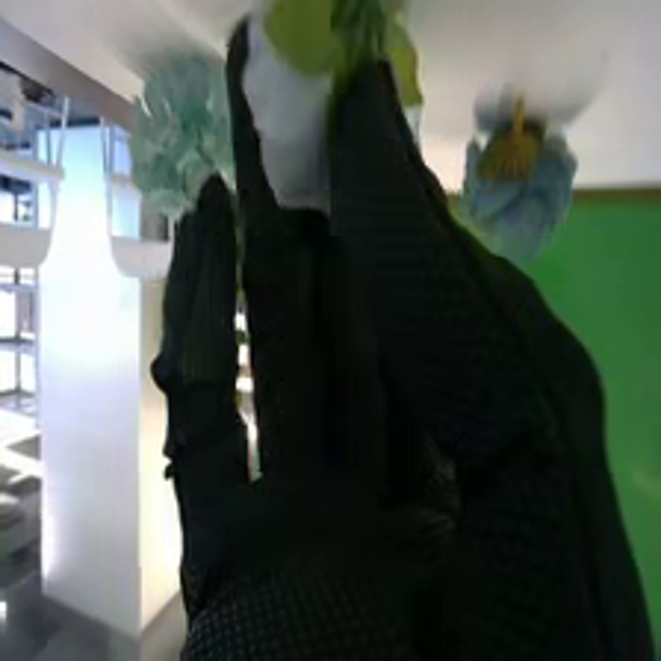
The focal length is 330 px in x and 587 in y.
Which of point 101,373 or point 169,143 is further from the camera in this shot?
point 101,373

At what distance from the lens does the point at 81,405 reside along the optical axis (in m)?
2.68

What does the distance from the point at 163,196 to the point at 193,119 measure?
0.069 feet

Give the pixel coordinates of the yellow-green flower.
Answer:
(302, 36)

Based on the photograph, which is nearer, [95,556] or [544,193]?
[544,193]

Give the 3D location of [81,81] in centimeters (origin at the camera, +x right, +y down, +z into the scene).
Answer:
(-11.2, -6.1, 14.6)

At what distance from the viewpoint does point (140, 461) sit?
8.528 feet

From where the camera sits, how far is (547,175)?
0.14 m

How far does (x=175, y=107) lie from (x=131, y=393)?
2915mm

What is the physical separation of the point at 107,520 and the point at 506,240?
3.26 metres

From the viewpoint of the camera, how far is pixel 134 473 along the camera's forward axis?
102.55 inches

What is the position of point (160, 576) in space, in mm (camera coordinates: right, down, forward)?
(-1463, 1185, 2800)

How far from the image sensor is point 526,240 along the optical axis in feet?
0.46

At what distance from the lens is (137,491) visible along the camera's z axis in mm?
2605

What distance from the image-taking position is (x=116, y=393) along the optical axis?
2607 millimetres

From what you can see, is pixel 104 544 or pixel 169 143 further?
pixel 104 544

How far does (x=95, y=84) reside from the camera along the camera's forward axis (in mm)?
148
